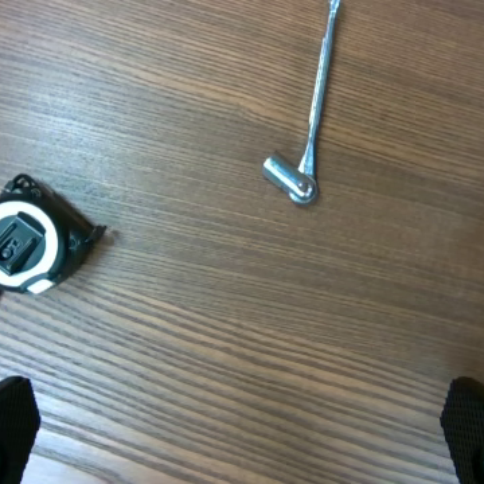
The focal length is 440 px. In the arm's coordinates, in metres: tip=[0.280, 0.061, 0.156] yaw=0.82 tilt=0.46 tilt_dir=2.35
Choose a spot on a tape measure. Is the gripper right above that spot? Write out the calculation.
Tape measure: pixel (18, 246)
Where the gripper would land: (236, 298)
Offset right in the picture ~ -0.116 m
Offset up in the picture ~ 0.030 m
Picture right, in the arm's axes = (cos(yaw), sin(yaw)) = (cos(0.82), sin(0.82)) = (0.682, 0.731)
Picture up, in the arm's axes = (-sin(yaw), cos(yaw)) = (-0.731, 0.682)
Move = offset right * picture right + offset up * picture up = -0.116 * (0.682, 0.731) + 0.030 * (-0.731, 0.682) = (-0.101, -0.064) m
New position = tip + move = (0.280, 0.061) + (-0.101, -0.064) = (0.179, -0.003) m
Length of the move = sqrt((-0.101)**2 + (-0.064)**2) = 0.120 m
Lined up (within 0.02 m)? 0.120 >= 0.02, so no
